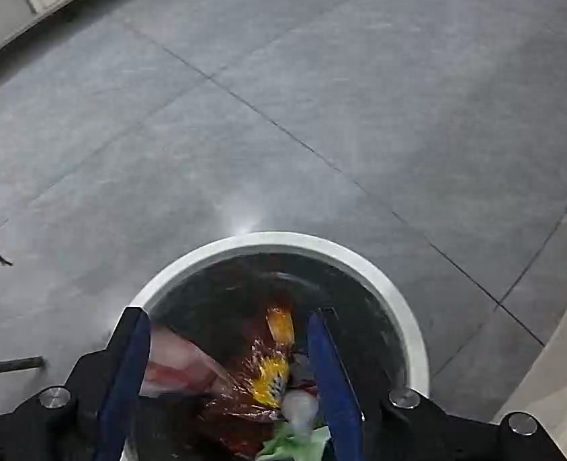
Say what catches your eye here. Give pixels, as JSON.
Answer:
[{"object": "bin", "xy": [274, 389]}]

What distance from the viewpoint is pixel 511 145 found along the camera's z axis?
26.65 inches

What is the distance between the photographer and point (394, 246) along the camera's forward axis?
0.614 metres

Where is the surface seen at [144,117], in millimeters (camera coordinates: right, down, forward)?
(-320, -265, 903)

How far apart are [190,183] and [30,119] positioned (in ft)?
2.219

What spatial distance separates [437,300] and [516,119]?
424mm

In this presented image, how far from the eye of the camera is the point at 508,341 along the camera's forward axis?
50.1 centimetres

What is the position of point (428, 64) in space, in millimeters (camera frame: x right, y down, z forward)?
(334, -361, 835)

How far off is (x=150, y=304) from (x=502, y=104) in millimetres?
760

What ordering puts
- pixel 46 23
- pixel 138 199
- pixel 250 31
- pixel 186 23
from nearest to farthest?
1. pixel 138 199
2. pixel 250 31
3. pixel 186 23
4. pixel 46 23

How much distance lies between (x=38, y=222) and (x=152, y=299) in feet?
2.039

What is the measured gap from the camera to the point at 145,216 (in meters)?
0.733

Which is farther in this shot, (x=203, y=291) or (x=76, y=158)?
(x=76, y=158)

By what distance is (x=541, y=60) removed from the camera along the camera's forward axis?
791 mm

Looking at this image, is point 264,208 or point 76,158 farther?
point 76,158

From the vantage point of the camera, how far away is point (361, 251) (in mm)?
620

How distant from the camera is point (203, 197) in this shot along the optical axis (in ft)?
2.404

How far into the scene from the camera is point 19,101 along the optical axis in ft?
3.679
